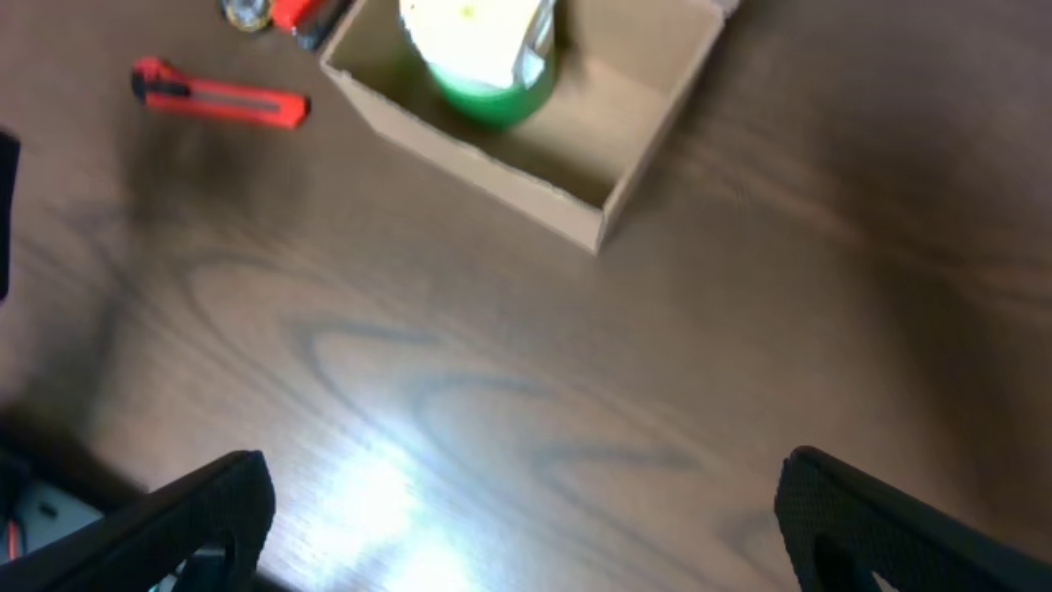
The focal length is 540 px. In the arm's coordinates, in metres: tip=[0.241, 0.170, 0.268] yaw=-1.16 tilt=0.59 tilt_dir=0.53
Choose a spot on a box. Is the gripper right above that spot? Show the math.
Box: pixel (561, 165)
Where the gripper would land: (553, 406)
Offset right in the picture: about 0.007 m
Offset up in the picture: about 0.173 m
Picture right, in the arm's axes = (cos(yaw), sin(yaw)) = (cos(-1.16), sin(-1.16)) = (0.399, -0.917)
Picture up, in the arm's axes = (-sin(yaw), cos(yaw)) = (0.917, 0.399)
Move = offset right * picture right + offset up * picture up = 0.007 * (0.399, -0.917) + 0.173 * (0.917, 0.399) = (0.161, 0.063) m
New position = tip + move = (0.241, 0.170) + (0.161, 0.063) = (0.402, 0.233) m
Length of the move = sqrt(0.161^2 + 0.063^2) = 0.173 m
Lined up (within 0.02 m)? 0.173 >= 0.02, so no
